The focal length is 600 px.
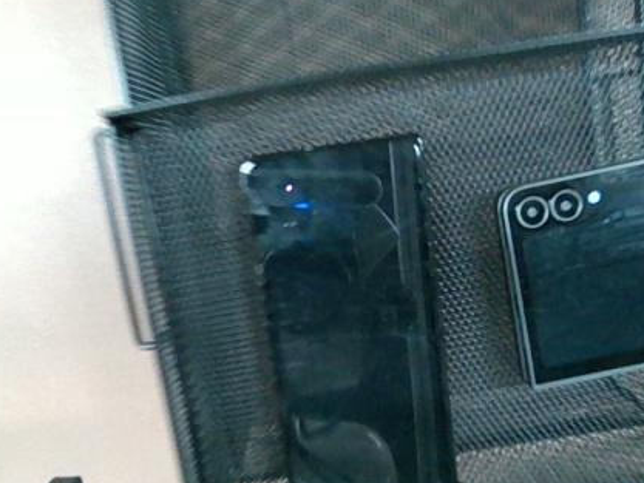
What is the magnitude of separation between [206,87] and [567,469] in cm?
28.8

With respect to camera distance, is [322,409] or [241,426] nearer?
[322,409]

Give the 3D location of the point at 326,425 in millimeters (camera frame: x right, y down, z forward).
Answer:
(2, 81, 260)

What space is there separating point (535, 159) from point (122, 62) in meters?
0.167

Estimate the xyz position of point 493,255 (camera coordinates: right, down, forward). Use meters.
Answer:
(0.070, 0.006, 0.247)

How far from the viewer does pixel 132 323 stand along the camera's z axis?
370mm

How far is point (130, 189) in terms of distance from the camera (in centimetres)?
22.7

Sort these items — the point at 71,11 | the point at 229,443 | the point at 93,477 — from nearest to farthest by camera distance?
the point at 229,443 < the point at 71,11 < the point at 93,477

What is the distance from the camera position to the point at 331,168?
9.51 inches

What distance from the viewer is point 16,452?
382 mm

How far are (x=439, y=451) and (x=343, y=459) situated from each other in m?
0.042

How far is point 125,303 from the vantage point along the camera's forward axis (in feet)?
1.227

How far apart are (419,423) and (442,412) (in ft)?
0.036

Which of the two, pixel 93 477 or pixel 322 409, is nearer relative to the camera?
pixel 322 409

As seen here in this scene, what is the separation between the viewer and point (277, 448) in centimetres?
26.1

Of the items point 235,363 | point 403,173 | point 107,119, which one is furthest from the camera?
point 235,363

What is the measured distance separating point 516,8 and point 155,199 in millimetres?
250

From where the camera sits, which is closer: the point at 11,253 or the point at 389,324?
the point at 389,324

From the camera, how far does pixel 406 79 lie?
226 millimetres

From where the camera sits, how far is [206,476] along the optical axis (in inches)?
10.02

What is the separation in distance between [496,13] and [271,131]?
0.646 feet

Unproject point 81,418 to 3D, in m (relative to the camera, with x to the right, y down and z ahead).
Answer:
(-0.158, 0.117, 0.381)

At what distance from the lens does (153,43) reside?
29.4 centimetres
